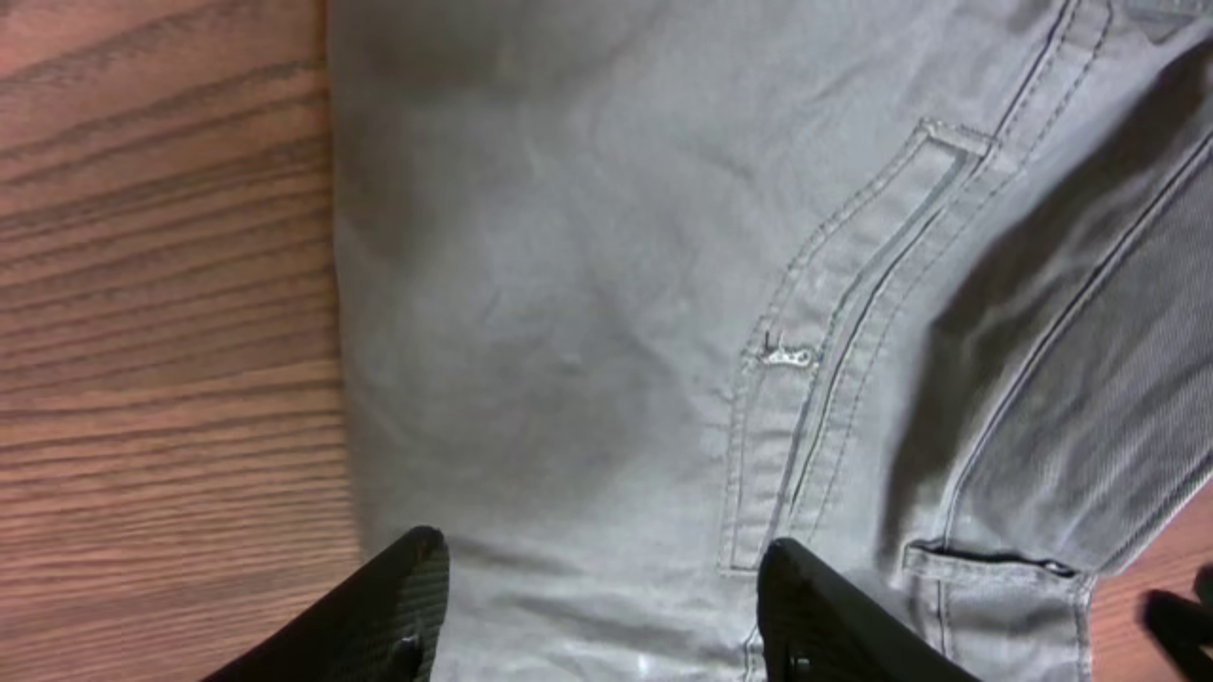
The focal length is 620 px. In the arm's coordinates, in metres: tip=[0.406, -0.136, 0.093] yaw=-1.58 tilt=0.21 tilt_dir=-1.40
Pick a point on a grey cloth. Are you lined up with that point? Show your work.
Grey cloth: at (626, 285)
Spot straight below the gripper: (536, 319)
Offset right in the picture ≈ 0.028 m
Offset up in the picture ≈ 0.009 m
Picture right, in the arm's axes = (cos(yaw), sin(yaw)) = (cos(-1.58), sin(-1.58)) = (-0.009, -1.000)
Picture up, in the arm's axes = (-sin(yaw), cos(yaw)) = (1.000, -0.009)
Move = offset right × picture right + offset up × picture up = 0.028 × (-0.009, -1.000) + 0.009 × (1.000, -0.009) = (0.009, -0.028) m
New position = tip + move = (0.406, -0.136) + (0.009, -0.028) = (0.415, -0.164) m
Distance to move = √(0.009² + (-0.028)²) = 0.029 m
Lined up (within 0.02 m)? 0.029 ≥ 0.02, so no
